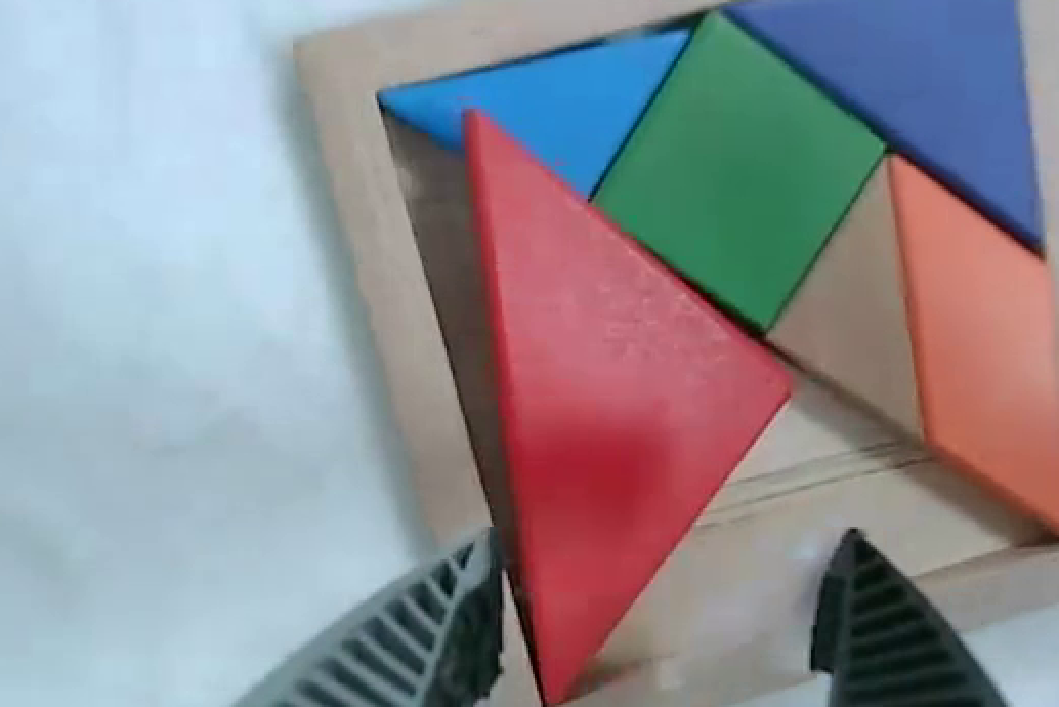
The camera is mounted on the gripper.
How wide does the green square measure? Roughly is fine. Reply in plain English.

The green square measures 3 centimetres across.

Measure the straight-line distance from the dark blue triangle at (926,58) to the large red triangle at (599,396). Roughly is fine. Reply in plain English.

From the dark blue triangle at (926,58) to the large red triangle at (599,396) it is 7 centimetres.

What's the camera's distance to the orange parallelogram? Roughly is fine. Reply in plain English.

The depth of the orange parallelogram is 14 centimetres.

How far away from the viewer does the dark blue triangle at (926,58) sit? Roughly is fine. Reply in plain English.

The dark blue triangle at (926,58) sits 13 centimetres from the camera.

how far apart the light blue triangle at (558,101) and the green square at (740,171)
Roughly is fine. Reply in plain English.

The actual distance between the light blue triangle at (558,101) and the green square is close to 3 centimetres.

